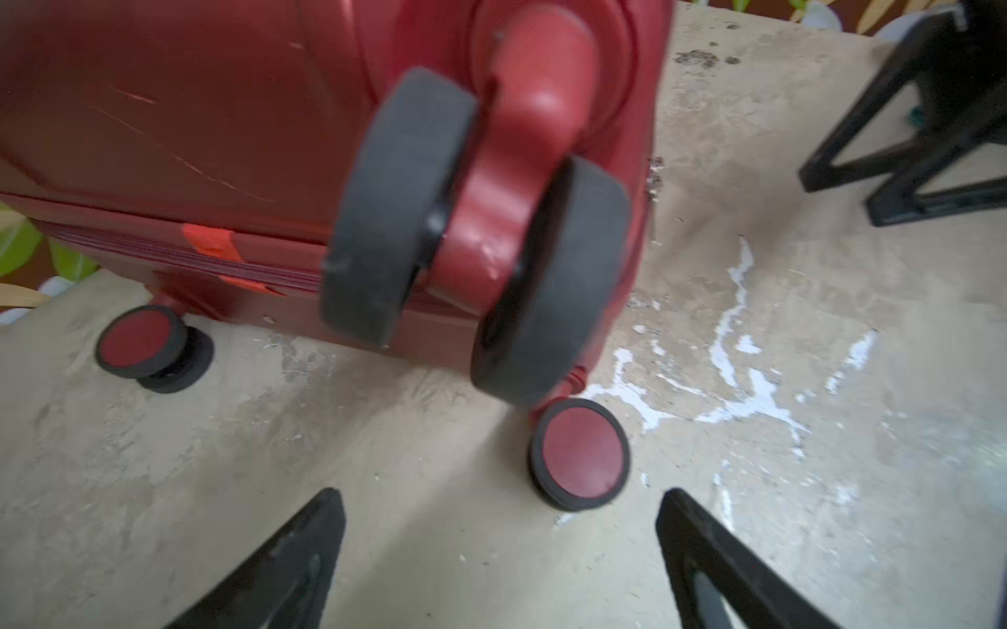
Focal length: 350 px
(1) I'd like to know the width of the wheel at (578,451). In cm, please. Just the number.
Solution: 6
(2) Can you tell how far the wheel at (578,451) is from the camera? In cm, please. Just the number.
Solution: 20
